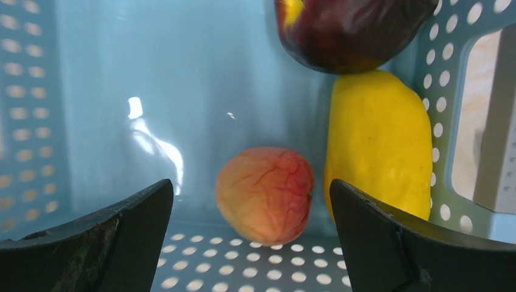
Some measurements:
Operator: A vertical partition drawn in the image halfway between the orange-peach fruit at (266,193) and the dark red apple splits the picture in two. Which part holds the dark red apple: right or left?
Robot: right
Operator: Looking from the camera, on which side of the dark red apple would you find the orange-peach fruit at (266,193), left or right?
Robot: left
